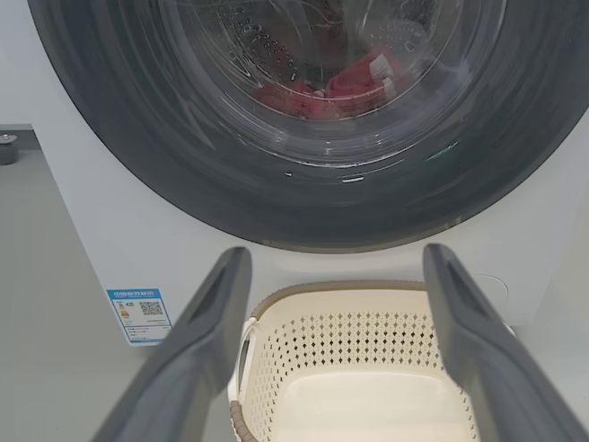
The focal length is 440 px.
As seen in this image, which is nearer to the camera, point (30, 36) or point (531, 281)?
point (30, 36)

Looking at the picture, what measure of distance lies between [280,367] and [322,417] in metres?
0.080

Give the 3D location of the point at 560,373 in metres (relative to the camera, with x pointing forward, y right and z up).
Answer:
(0.579, 0.371, -0.214)

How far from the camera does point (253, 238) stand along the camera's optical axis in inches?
18.05

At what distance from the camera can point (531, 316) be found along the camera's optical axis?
600 millimetres

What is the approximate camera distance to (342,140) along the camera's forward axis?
17.89 inches

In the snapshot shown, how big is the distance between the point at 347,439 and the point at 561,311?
411 mm

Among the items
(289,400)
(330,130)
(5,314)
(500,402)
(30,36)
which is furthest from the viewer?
(5,314)

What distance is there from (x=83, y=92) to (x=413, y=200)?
12.18 inches

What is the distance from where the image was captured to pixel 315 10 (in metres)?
0.438

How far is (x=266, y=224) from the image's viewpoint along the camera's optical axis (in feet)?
1.466

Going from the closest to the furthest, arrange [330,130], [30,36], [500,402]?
1. [500,402]
2. [30,36]
3. [330,130]

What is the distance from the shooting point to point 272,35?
0.451 metres

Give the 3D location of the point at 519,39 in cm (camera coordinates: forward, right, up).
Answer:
(35.0, 19.1, 15.3)

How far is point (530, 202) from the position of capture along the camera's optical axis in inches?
18.86

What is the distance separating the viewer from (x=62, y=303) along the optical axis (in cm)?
74.2

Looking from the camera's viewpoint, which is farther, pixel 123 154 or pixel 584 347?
pixel 584 347

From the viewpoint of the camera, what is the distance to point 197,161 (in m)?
0.420

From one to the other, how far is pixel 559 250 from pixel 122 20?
54.1cm

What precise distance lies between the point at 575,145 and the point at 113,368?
649 mm

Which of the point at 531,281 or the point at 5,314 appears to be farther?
the point at 5,314

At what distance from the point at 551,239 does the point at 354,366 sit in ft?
1.000

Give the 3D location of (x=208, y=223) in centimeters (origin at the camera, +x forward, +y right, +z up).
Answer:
(45.2, -8.6, -0.3)
